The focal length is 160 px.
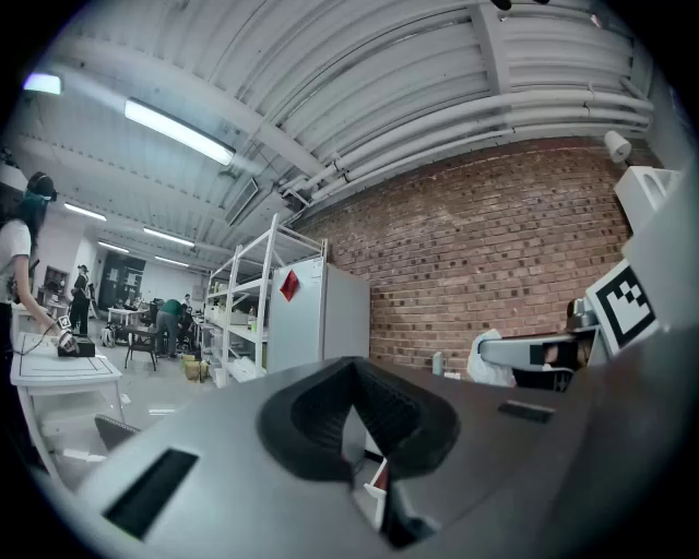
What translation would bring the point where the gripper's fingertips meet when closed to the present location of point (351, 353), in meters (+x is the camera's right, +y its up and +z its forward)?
(-0.005, -0.394, 0.842)

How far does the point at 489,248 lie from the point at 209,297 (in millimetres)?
3735

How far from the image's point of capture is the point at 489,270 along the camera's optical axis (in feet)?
2.748

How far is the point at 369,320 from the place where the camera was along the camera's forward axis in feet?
4.102

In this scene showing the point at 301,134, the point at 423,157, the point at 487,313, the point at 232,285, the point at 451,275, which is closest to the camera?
the point at 487,313

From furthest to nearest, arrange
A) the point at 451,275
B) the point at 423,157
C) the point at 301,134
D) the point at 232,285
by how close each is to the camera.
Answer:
the point at 232,285, the point at 301,134, the point at 423,157, the point at 451,275

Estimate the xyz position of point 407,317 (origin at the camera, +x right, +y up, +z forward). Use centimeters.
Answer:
(39.7, -25.9, 109.0)

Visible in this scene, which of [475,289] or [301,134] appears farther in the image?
[301,134]

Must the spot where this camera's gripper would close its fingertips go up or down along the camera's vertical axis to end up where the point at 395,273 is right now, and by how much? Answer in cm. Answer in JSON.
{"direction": "up", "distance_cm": 10.2}

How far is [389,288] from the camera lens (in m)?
1.215

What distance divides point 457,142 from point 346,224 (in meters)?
1.218

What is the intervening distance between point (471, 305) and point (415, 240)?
0.595 metres

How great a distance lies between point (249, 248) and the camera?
1415mm

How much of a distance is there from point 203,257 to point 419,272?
4.896 meters

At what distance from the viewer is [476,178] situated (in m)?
0.951

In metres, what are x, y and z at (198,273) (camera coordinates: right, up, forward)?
(-3.987, 0.171, 3.392)

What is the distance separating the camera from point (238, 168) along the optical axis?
1.497 meters

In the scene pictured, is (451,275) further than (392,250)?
No

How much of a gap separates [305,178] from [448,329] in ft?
6.060

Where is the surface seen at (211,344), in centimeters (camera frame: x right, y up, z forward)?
(-169.2, -78.6, 156.9)

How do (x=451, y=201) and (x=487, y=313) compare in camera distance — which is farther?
(x=451, y=201)

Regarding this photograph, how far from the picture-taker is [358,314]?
1.067 metres

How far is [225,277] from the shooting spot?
2.936 metres

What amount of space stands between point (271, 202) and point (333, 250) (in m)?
1.017

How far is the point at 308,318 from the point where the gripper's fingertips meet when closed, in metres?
0.745

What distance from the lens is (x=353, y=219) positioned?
1.575 meters

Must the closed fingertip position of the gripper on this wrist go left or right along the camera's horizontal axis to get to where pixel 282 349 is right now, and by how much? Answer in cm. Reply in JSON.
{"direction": "left", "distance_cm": 40.9}
